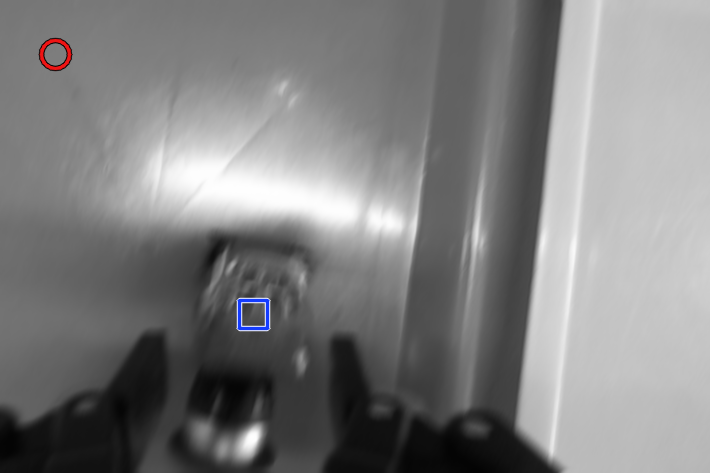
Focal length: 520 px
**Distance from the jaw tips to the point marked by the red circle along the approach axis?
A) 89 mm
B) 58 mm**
B) 58 mm

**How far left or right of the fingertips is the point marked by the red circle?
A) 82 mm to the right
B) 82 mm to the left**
B) 82 mm to the left

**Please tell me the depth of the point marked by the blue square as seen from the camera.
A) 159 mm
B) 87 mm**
A) 159 mm

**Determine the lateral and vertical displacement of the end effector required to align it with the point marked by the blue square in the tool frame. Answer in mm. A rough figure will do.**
1 mm to the right, 18 mm up

